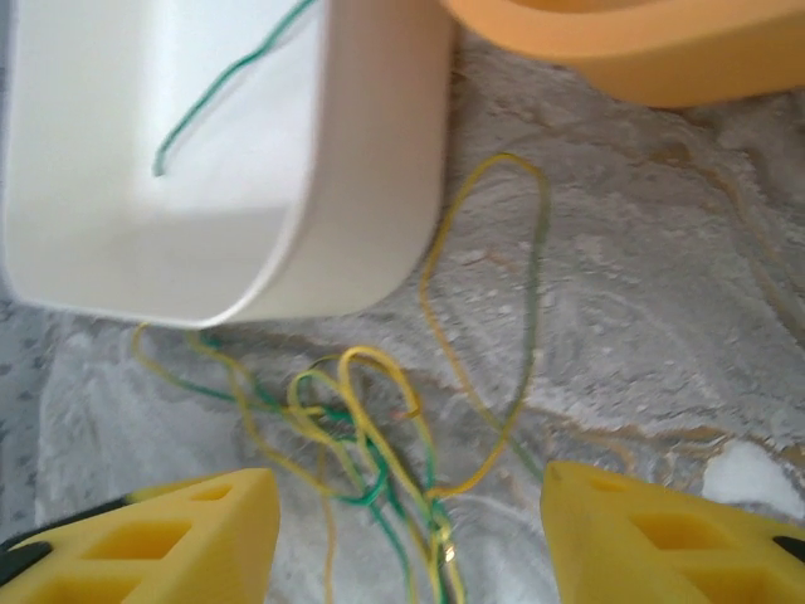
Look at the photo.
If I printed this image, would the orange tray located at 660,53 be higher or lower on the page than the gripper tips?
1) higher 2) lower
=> 1
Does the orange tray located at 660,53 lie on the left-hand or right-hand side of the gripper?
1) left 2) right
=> 2
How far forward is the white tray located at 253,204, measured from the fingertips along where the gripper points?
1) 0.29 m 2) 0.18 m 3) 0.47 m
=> 2
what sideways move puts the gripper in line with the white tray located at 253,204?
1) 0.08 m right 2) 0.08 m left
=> 2
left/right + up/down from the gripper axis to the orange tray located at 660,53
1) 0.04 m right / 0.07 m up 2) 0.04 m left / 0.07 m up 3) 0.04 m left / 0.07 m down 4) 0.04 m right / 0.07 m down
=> 1
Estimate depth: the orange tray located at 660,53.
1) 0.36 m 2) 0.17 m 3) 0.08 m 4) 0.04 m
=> 3
